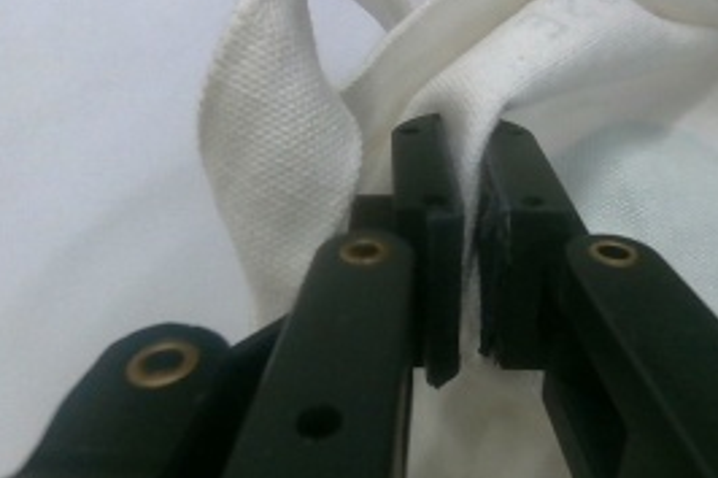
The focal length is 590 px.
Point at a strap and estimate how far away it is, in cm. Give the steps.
Location: (276, 101)
Endpoints: (203, 88), (361, 135)
Size in pixels = √((361 - 203)² + (135 - 88)²) = 165 px
True size ≈ 2.9 cm
Depth = focal length · true size / size in pixels = 590 · 2.9 / 165 = 10.4 cm
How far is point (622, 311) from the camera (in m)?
0.07
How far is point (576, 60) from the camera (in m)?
0.12
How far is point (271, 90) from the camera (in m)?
0.10
